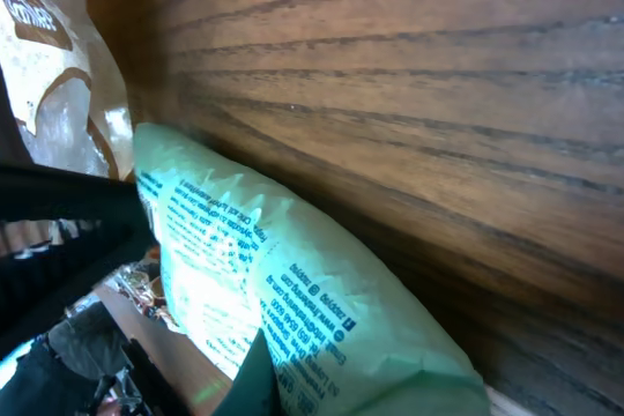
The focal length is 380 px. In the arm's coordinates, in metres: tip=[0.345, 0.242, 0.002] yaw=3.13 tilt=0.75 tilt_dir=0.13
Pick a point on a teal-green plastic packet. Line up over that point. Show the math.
Teal-green plastic packet: at (268, 269)
Going straight down, the gripper lands at: (354, 316)
Offset right in the image ≈ -0.005 m
Offset up in the image ≈ 0.026 m
Image right, in the arm's axes = (cos(yaw), sin(yaw)) = (cos(3.13), sin(3.13)) = (-1.000, 0.012)
Image up, in the arm's axes = (-sin(yaw), cos(yaw)) = (-0.012, -1.000)
Move = offset right * image right + offset up * image up = -0.005 * (-1.000, 0.012) + 0.026 * (-0.012, -1.000) = (0.005, -0.026) m
New position = tip + move = (0.345, 0.242) + (0.005, -0.026) = (0.350, 0.216) m
Distance to move = sqrt(0.005^2 + (-0.026)^2) = 0.026 m
Lined up before the move (within 0.02 m)? 0.026 >= 0.02, so no
